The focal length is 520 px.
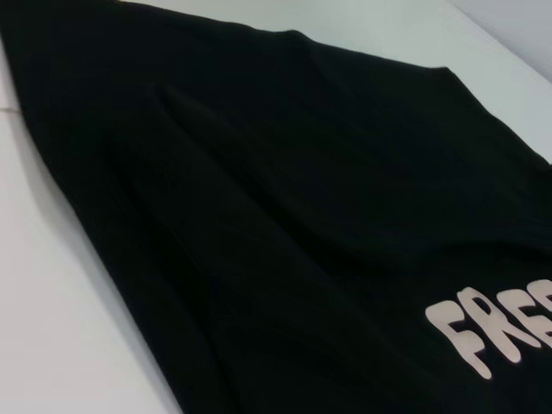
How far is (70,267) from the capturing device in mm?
221

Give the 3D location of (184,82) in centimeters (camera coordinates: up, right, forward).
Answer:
(9.0, -6.1, 37.2)

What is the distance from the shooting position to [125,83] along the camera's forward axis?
0.33 m

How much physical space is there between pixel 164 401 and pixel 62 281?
6.4cm

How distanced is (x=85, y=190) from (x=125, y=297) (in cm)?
6.4

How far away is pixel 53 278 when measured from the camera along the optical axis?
21.4cm

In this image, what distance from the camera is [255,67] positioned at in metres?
0.44

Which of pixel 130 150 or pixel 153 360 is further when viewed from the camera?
pixel 130 150

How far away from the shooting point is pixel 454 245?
358 millimetres

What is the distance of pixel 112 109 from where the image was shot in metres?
0.30

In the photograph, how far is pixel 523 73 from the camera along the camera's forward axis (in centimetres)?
84.4

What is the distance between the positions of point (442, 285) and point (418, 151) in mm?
167

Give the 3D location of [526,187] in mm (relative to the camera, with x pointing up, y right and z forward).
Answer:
(20, 237, 490)

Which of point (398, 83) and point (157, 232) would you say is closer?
point (157, 232)

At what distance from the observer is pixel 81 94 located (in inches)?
11.90

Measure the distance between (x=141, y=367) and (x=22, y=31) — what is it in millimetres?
236

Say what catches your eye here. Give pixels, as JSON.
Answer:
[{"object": "shirt", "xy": [259, 216]}]

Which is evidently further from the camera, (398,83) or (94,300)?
(398,83)
